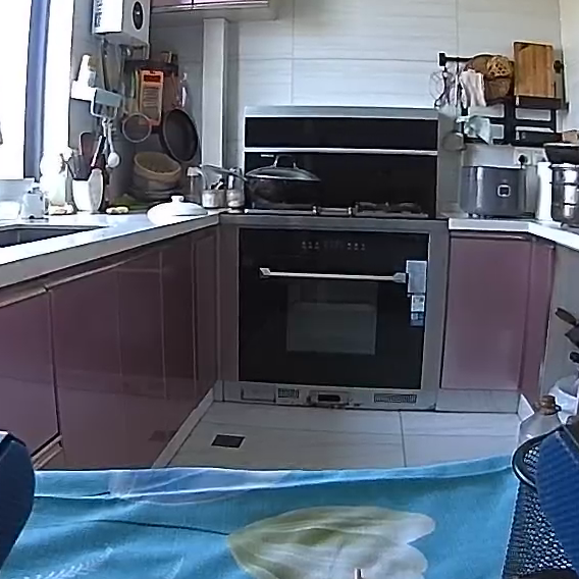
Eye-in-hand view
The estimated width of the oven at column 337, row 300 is 0.83 m.
